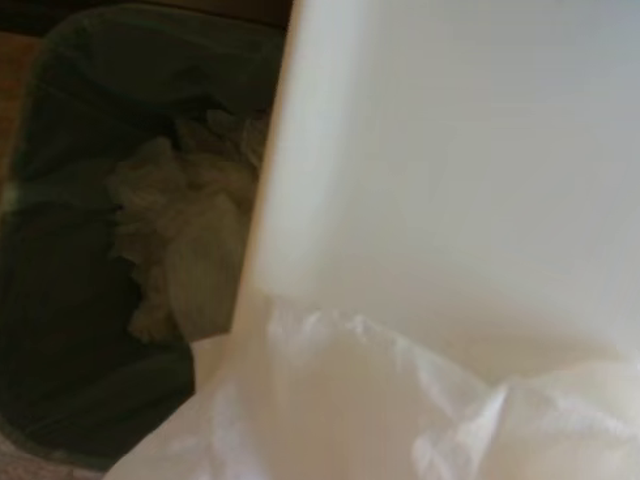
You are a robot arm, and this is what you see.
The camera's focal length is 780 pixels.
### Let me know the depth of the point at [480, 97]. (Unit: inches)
7.1

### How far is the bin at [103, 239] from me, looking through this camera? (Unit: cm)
81.1

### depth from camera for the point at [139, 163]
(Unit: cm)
79.5

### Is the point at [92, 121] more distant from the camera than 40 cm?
Yes.

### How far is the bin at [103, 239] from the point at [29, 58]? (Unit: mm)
355

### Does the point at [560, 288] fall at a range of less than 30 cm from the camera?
Yes.

